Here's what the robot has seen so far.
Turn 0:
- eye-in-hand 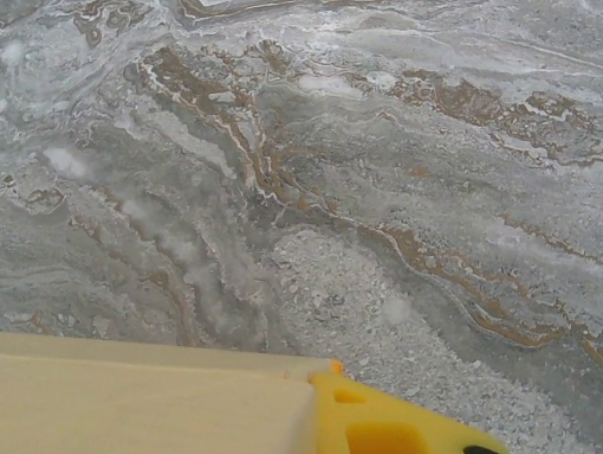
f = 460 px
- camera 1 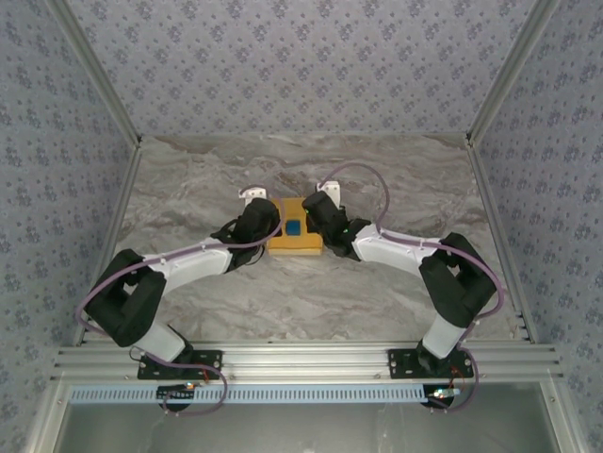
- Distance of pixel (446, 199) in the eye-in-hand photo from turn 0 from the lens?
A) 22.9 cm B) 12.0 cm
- A
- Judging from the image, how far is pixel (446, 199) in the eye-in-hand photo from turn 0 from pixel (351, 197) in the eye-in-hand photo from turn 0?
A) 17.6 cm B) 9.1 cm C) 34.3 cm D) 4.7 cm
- D
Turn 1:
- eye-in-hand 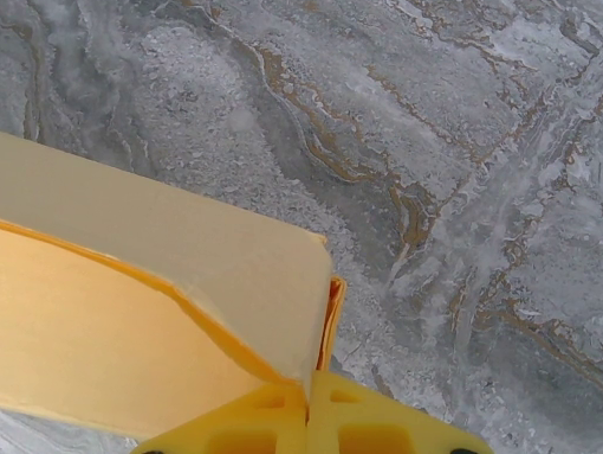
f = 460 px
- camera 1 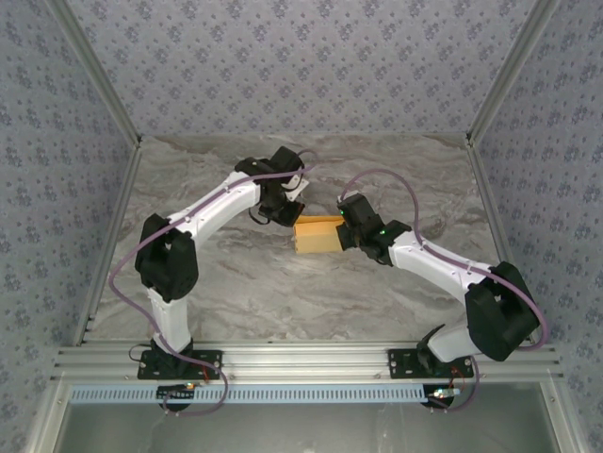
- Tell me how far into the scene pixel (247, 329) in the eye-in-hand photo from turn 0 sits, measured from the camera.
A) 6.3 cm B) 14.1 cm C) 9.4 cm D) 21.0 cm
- D
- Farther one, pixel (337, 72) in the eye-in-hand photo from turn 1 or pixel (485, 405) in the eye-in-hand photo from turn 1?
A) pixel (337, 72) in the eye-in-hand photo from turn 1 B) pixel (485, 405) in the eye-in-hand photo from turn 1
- A
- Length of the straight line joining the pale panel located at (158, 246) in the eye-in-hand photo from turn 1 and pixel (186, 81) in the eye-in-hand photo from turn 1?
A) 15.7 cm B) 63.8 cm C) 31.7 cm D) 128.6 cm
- A
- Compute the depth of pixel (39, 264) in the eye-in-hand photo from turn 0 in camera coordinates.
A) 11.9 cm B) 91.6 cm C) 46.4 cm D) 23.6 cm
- D
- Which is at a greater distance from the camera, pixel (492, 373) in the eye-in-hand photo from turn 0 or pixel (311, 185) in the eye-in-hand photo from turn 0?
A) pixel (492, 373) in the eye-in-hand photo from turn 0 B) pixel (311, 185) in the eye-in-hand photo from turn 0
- B
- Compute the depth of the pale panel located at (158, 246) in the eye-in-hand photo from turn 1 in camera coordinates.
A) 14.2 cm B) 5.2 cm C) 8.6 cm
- C
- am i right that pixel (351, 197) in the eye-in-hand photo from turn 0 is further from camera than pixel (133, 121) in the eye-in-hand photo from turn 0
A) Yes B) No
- B
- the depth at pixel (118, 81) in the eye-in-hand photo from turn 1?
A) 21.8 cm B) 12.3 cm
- A
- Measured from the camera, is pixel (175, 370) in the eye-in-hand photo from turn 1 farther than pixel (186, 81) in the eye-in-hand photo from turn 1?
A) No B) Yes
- A
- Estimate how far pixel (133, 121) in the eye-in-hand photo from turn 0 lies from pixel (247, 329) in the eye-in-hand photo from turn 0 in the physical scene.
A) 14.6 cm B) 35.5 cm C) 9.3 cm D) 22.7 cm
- A
